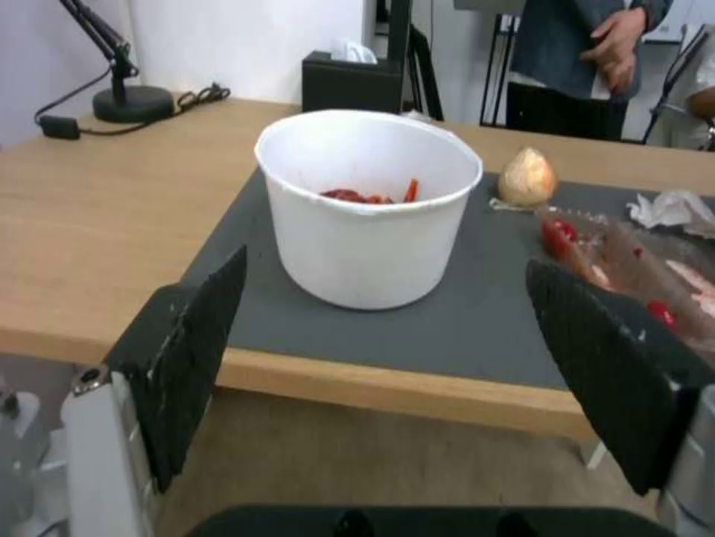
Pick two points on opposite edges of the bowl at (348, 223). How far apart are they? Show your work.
Actual size: about 22.5 cm
Edges: (324, 301), (383, 113)
Size in pixels = sqrt((383 - 324)^2 + (301 - 113)^2) = 197 px
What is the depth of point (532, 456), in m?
1.170
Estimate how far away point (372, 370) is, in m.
0.300
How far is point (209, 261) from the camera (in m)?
0.380
